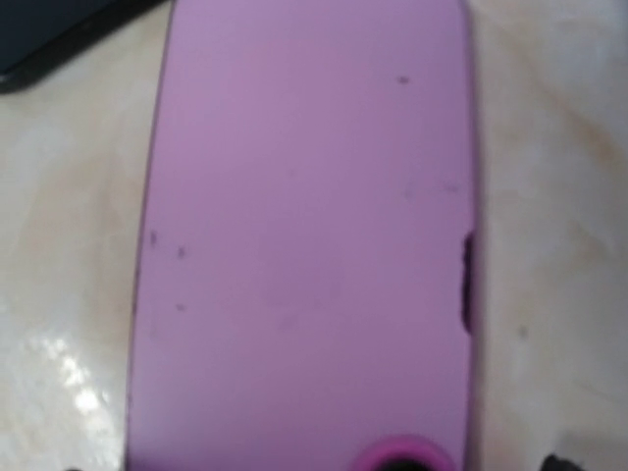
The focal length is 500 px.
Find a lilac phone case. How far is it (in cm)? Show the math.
Location: (301, 342)
Endpoints: (142, 235), (465, 235)
Size in the image = 465 - 142 = 323 px
Physical size ≈ 6.8 cm
Depth = focal length · physical size / size in the image = 500 · 6.8 / 323 = 10.5 cm
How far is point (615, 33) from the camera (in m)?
0.11
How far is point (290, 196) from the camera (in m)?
0.10
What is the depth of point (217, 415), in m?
0.10
